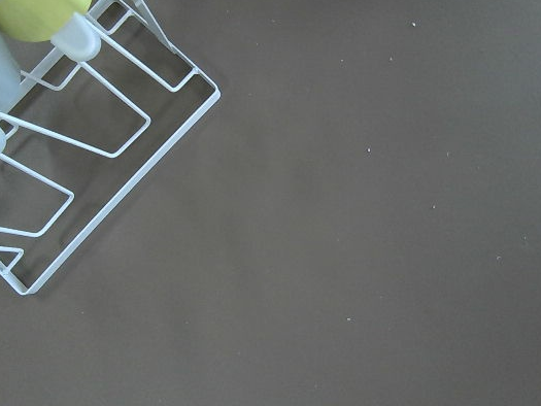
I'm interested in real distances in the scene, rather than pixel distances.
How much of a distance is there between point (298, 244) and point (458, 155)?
0.143 m

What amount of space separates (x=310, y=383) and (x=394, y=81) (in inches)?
9.64

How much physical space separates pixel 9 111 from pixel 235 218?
0.709 feet

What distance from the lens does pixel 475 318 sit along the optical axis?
14.32 inches

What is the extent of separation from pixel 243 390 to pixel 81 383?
0.419ft

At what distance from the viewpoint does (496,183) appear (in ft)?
1.226

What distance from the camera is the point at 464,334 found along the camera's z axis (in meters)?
0.363

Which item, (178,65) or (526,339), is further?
(178,65)

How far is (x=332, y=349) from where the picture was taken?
367mm

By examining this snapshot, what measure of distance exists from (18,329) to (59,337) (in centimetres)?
3.5

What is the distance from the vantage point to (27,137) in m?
0.398

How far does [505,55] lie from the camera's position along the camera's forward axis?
0.385 meters

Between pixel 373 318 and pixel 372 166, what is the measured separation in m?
0.118

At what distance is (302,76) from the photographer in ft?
1.285

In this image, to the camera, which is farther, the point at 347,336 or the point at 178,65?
the point at 178,65

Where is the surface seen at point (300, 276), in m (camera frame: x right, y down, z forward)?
(0.023, 0.057, 0.374)

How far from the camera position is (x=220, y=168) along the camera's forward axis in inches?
15.24

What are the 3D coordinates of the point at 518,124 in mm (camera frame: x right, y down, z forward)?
(194, -62, 378)

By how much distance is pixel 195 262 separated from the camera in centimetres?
38.0

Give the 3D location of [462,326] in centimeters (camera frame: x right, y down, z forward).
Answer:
(14.3, 9.2, 36.4)
